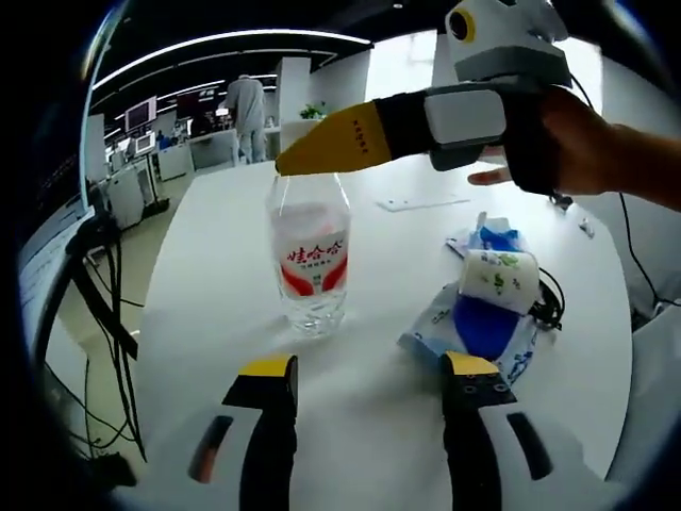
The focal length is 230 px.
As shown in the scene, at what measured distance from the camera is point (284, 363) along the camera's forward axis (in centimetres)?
9.7

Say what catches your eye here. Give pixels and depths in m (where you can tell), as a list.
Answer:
- clear water bottle (310,259)
- white table (362,426): 0.136 m
- black cable (550,300)
- small white roll (500,279): 0.196 m

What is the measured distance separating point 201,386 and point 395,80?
4280mm

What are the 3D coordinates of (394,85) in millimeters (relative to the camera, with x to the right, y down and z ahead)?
(540, -3026, 2960)

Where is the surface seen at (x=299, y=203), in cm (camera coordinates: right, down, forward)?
(-3.6, -3.3, 12.1)

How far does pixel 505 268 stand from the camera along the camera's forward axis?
0.195m

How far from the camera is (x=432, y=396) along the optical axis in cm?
15.7

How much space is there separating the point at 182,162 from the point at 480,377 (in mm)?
5322

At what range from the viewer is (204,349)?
0.546ft

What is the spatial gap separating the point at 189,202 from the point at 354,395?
22.95 inches

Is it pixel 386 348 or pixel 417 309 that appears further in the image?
pixel 417 309

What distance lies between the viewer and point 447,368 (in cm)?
9.4

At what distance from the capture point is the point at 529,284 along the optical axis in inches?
7.18

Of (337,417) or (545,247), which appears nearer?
(337,417)

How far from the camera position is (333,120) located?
3.35 inches

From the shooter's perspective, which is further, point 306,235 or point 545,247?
point 545,247

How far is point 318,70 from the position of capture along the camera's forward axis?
13.945 ft

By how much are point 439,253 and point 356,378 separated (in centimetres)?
23.0
